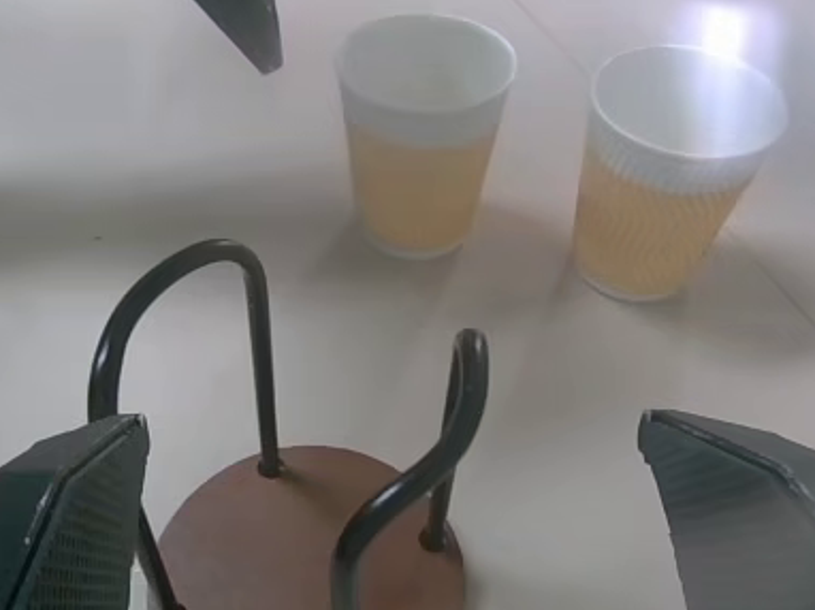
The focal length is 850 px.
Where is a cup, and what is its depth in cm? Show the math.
Pixel: (423, 75)
Opposite edges: (426, 15), (426, 257)
Size in pixels = 257 - 15 = 242 px
Real size ~ 10.0 cm
Depth = focal length * real size / size in pixels = 850 * 10.0 / 242 = 35.1 cm
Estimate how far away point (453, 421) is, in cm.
16.5
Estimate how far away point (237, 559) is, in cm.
27.4
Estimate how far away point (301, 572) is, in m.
0.271
